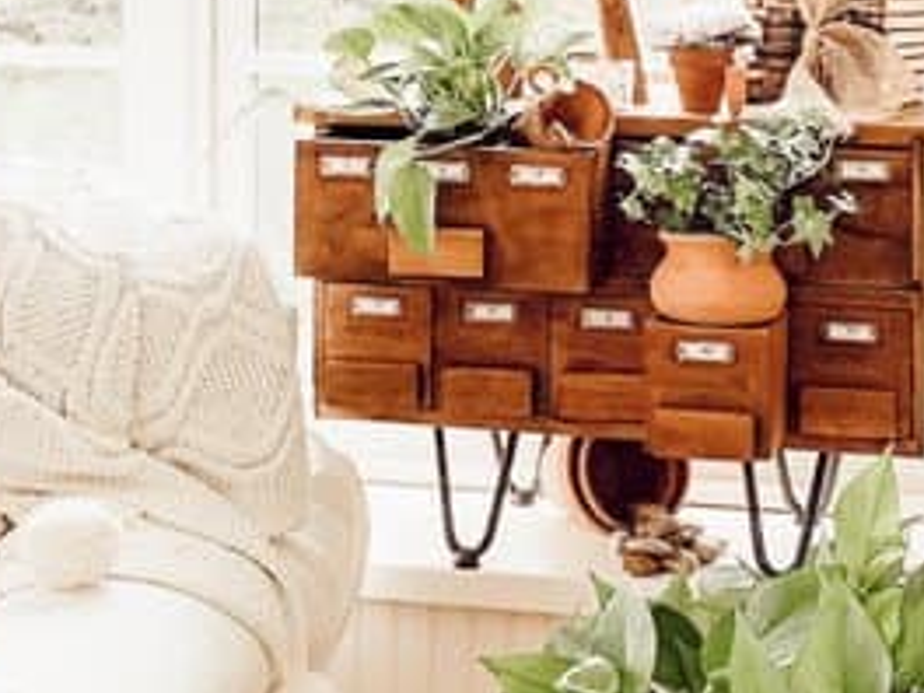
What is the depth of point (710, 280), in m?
2.713
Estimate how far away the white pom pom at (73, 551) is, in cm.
252.7
